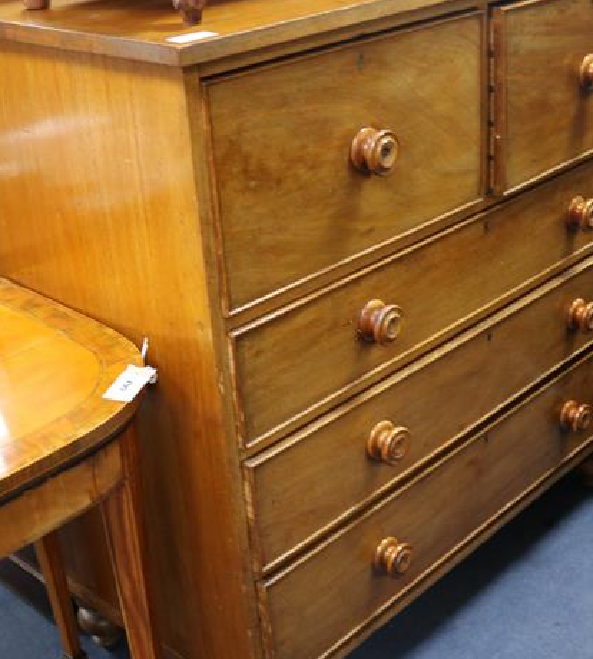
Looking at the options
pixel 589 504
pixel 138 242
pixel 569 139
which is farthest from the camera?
pixel 589 504

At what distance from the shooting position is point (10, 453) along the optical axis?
1053mm

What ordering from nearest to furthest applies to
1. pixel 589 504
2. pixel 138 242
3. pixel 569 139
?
pixel 138 242 < pixel 569 139 < pixel 589 504

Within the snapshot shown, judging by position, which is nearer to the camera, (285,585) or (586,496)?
(285,585)

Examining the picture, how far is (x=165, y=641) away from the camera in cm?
153

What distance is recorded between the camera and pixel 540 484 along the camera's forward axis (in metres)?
1.82

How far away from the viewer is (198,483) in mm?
1300

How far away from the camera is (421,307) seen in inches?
56.0

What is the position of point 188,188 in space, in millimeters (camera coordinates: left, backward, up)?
(112, -1095, 146)

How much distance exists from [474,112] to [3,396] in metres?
0.70

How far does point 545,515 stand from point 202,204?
1.18m

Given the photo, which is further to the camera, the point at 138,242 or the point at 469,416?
the point at 469,416

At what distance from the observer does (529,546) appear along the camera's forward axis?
192 centimetres

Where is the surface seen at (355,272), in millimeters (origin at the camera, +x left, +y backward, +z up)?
(-74, -1301, 70)

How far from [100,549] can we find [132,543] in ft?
1.02

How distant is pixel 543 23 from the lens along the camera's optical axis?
1.43 m

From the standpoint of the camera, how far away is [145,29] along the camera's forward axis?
111 centimetres

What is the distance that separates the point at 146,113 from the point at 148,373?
294 mm

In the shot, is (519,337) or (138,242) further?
(519,337)

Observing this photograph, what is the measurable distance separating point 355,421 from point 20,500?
1.58 ft

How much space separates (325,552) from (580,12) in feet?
2.73

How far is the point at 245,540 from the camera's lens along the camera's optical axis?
50.8 inches

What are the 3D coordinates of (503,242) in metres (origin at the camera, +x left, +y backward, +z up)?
(-0.30, -1.53, 0.13)
